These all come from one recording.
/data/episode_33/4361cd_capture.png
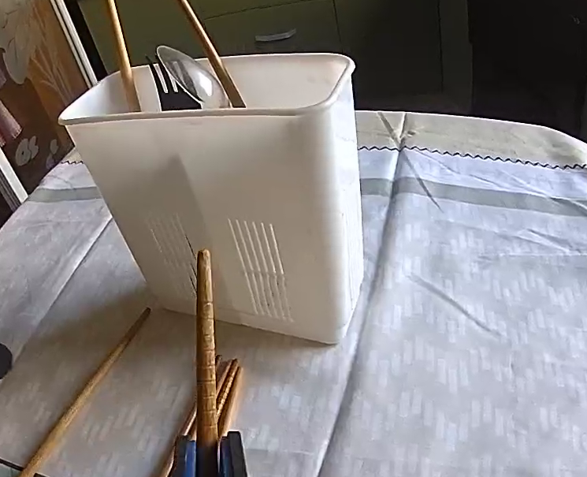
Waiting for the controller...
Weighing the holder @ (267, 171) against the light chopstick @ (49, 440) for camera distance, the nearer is the holder.
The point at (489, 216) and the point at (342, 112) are 20.8 cm apart.
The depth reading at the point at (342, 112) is 20.3 cm.
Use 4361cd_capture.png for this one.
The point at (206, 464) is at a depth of 10.7 cm.
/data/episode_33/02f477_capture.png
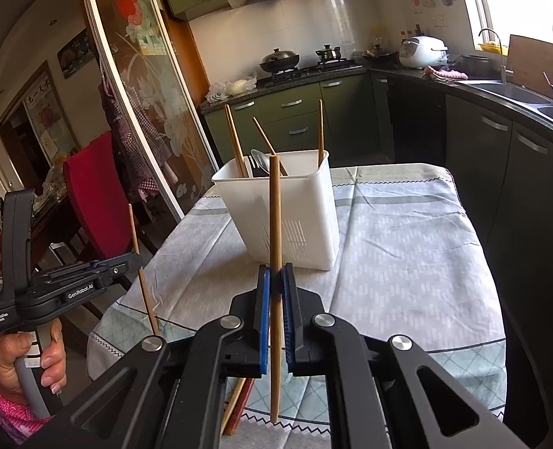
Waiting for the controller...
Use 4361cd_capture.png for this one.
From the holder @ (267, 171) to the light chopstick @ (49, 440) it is 21.0 cm.
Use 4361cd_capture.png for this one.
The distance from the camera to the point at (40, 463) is 24.4 cm.
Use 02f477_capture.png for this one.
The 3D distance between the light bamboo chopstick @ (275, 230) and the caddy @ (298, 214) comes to 15.3 cm.
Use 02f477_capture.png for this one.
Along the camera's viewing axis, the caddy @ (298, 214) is 28.6 cm out.
